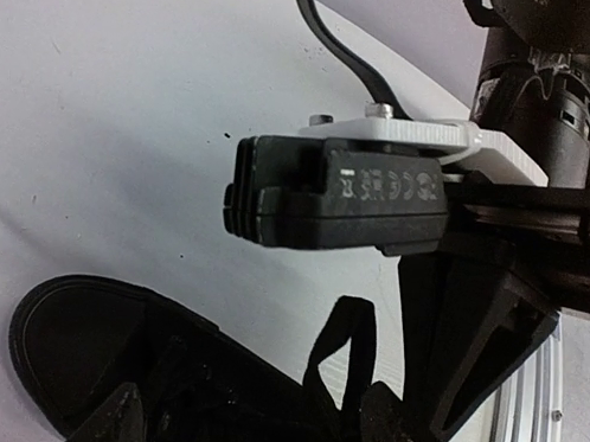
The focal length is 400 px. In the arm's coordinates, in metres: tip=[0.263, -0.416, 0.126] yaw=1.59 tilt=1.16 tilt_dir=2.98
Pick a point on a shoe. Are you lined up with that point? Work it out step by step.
Shoe: at (229, 421)
Spot straight below the gripper: (190, 424)
Offset right in the picture: about 0.015 m
Offset up in the picture: about 0.003 m
Picture right, in the arm's axes = (cos(yaw), sin(yaw)) = (cos(1.59), sin(1.59)) = (-0.019, 1.000)
Picture up, in the arm's axes = (-sin(yaw), cos(yaw)) = (-1.000, -0.019)
Move = offset right * picture right + offset up * picture up = 0.015 * (-0.019, 1.000) + 0.003 * (-1.000, -0.019) = (-0.003, 0.015) m
Target = tip + move = (0.263, -0.416) + (-0.003, 0.015) = (0.260, -0.401) m
Distance to move = sqrt((-0.003)^2 + 0.015^2) = 0.015 m
Lined up (within 0.02 m)? 0.015 < 0.02, so yes
